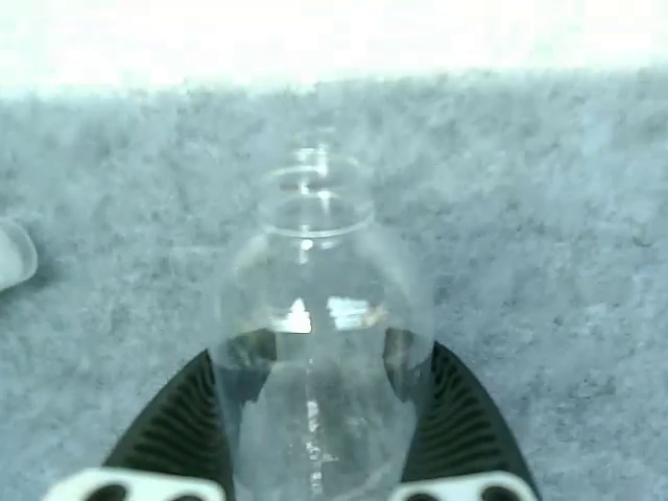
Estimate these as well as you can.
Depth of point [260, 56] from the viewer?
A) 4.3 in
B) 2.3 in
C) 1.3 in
A) 4.3 in
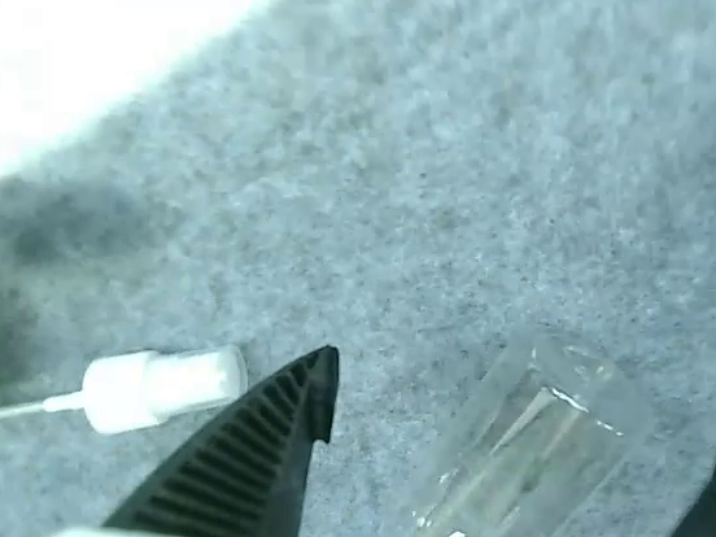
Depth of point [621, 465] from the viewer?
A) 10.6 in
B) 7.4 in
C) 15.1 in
B) 7.4 in
